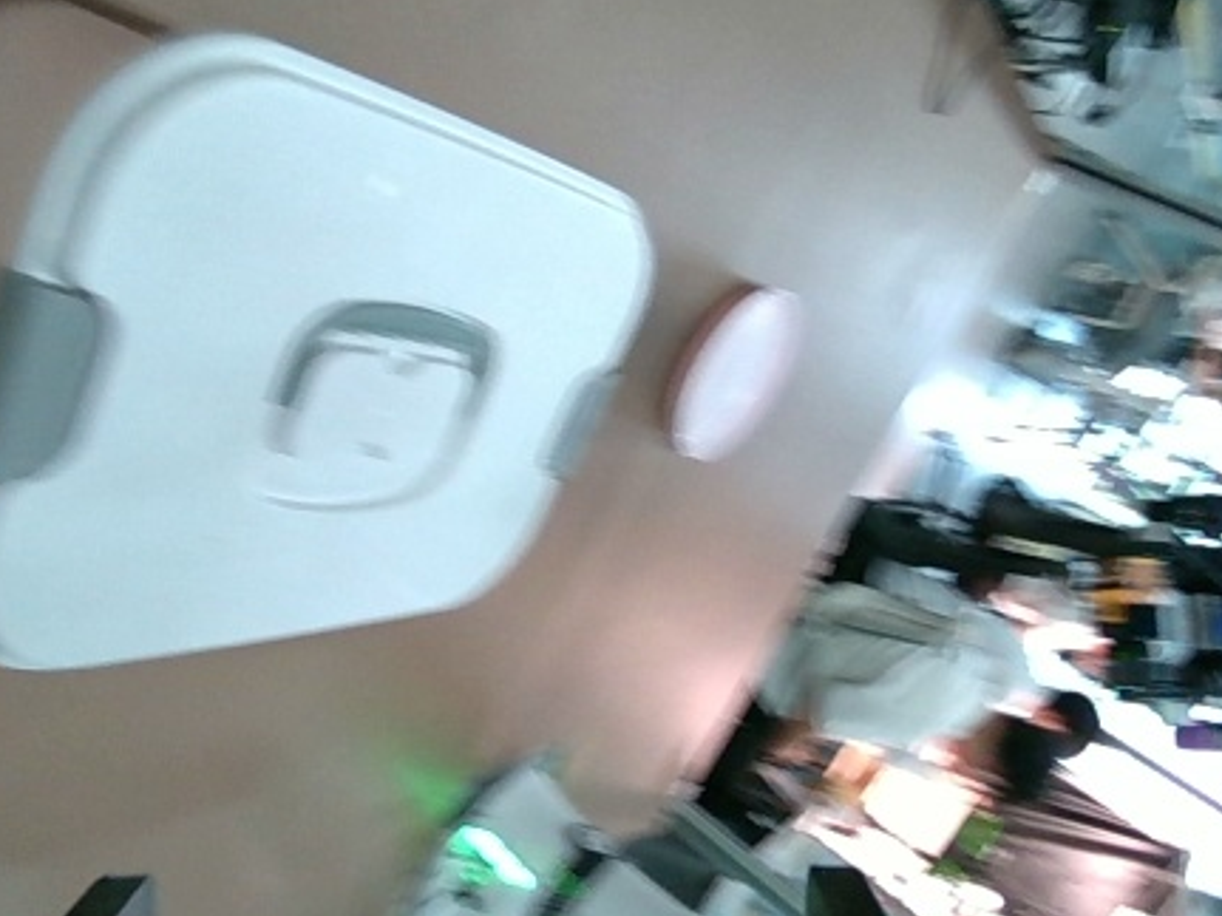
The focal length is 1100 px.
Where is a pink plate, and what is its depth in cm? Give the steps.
Location: (735, 364)
Edge pixels: (686, 459), (773, 286)
Apparent size = sqrt((773 - 686)^2 + (459 - 286)^2) = 194 px
True size ≈ 18.5 cm
Depth = focal length * true size / apparent size = 1100 * 18.5 / 194 = 104.9 cm
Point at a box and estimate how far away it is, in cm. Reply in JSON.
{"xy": [267, 381], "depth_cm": 39.3}
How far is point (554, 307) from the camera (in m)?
0.491
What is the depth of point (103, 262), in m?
0.322
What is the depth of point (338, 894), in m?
1.035
